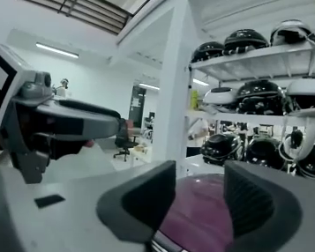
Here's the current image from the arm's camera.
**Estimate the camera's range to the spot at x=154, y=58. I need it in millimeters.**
3571 millimeters

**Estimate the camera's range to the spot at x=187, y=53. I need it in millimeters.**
1079 millimeters

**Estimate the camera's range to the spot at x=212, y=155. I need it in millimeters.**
1018 millimeters

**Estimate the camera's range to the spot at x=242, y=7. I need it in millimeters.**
1018 millimeters

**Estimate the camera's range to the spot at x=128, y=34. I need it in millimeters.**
2455 millimeters

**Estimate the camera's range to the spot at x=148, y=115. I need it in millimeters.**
6735 millimeters

